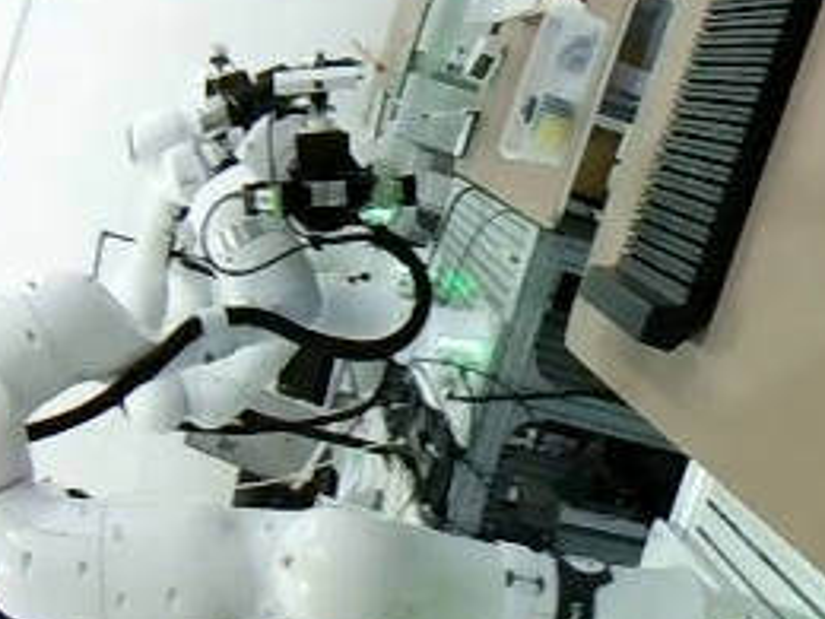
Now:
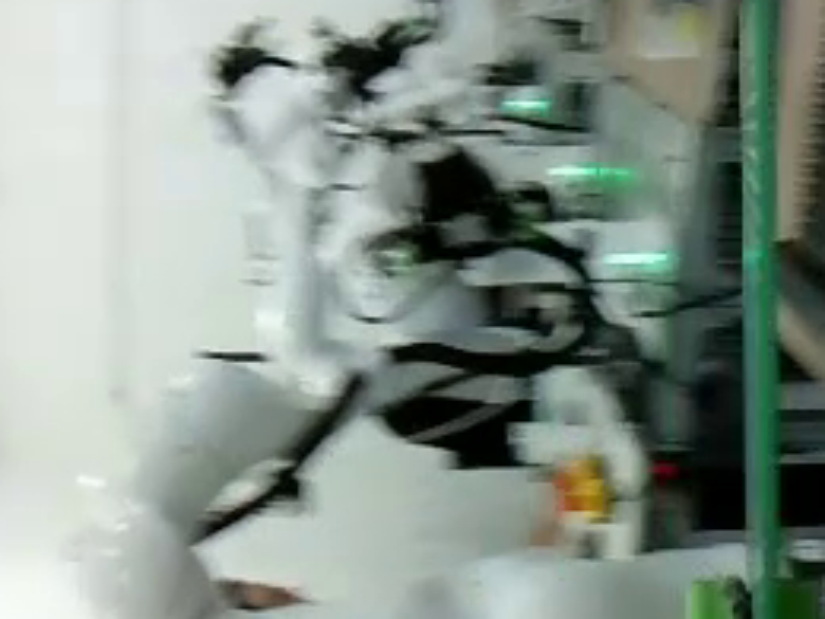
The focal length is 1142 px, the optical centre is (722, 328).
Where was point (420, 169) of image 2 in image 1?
[298, 141]
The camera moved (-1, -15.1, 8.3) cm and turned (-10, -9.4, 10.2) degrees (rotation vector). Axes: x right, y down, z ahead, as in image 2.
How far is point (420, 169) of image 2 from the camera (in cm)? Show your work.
In image 1: (298, 141)
Lens distortion: too large to triangulate
Estimated depth: about 91.0 cm
